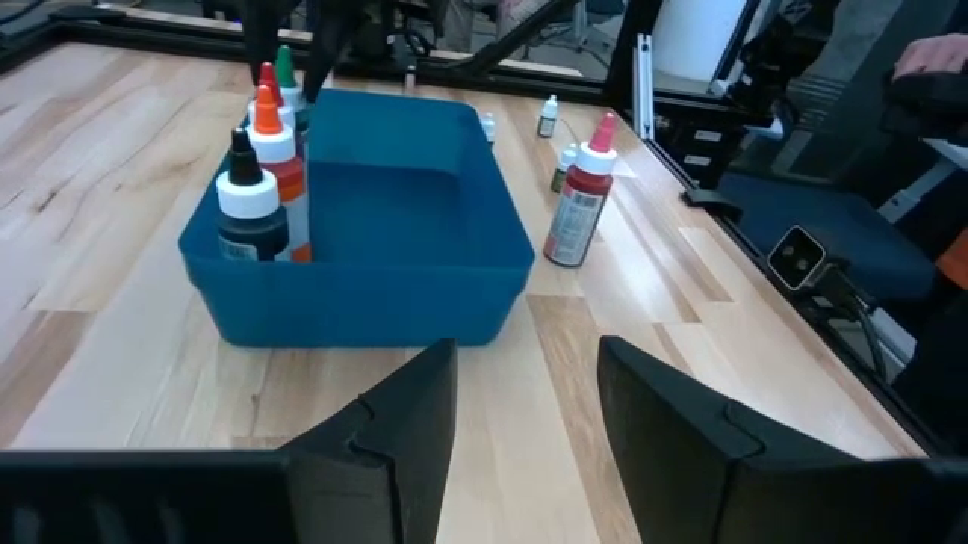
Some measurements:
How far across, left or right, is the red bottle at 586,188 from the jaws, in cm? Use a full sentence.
I need to move sideways to line up with the red bottle at 586,188, and the move is 6.0 cm to the right.
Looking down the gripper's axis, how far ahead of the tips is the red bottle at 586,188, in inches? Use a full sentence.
The approach-axis offset between the TCP and the red bottle at 586,188 is 10.3 in.
